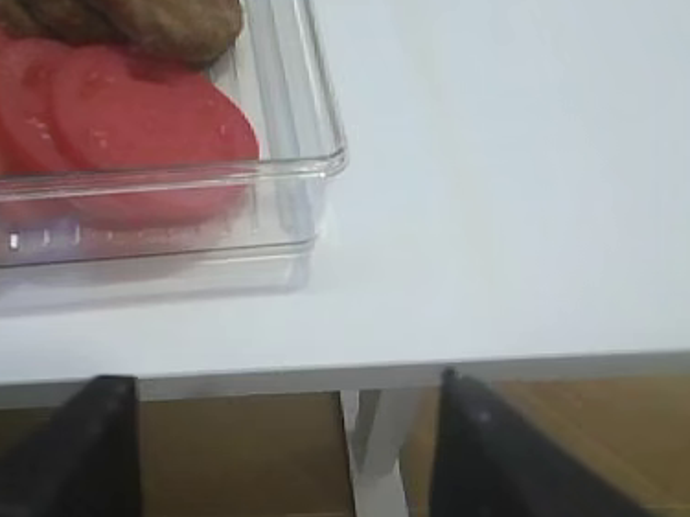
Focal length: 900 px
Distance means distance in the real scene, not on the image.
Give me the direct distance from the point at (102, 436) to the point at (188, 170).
around 19.4 cm
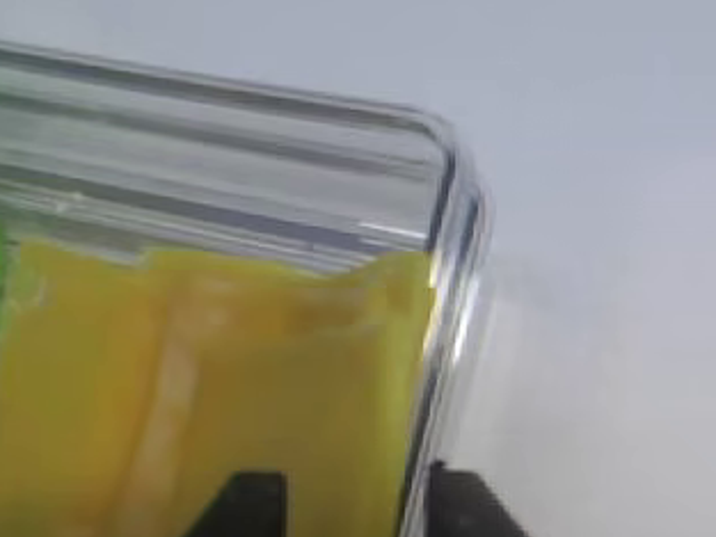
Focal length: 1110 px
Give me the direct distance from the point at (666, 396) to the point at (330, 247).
around 7.5 cm
